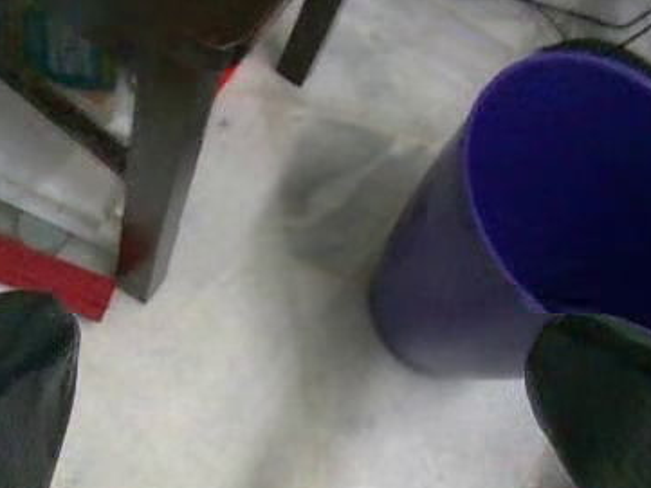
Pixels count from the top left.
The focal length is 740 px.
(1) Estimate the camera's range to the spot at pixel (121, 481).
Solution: 71.4 centimeters.
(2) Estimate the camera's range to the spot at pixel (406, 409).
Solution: 84.7 centimeters.
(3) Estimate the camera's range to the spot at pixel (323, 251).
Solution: 89.0 centimeters.
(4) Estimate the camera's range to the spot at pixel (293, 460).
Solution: 78.1 centimeters.
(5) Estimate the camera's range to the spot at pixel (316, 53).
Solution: 91.3 centimeters.
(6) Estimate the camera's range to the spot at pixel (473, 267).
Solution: 60.7 centimeters.
